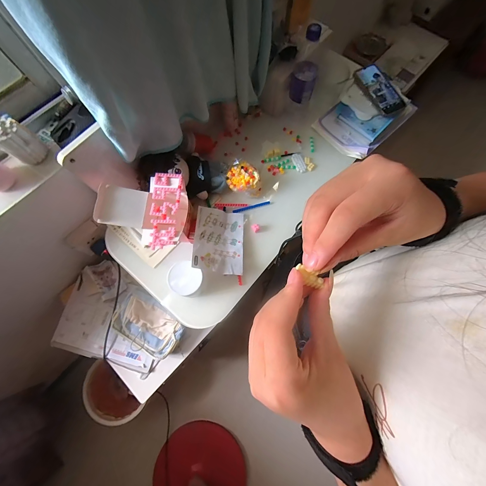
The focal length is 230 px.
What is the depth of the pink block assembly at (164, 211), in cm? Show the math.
Opposite edges: (167, 174), (161, 248)
Actual size ≈ 16.8 cm
Size in pixels = sqrt((167 - 161)^2 + (248 - 174)^2) = 74 px
Depth = focal length * actual size / size in pixels = 230 * 16.8 / 74 = 52.2 cm
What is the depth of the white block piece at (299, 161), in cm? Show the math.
Opposite edges: (294, 153), (303, 172)
Actual size ≈ 6.1 cm
Size in pixels = sqrt((303 - 294)^2 + (172 - 153)^2) = 21 px
Depth = focal length * actual size / size in pixels = 230 * 6.1 / 21 = 66.8 cm
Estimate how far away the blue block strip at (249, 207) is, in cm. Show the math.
Opposite edges: (232, 212), (270, 202)
Actual size ≈ 10.7 cm
Size in pixels = sqrt((270 - 232)^2 + (212 - 202)^2) = 39 px
Depth = focal length * actual size / size in pixels = 230 * 10.7 / 39 = 63.1 cm
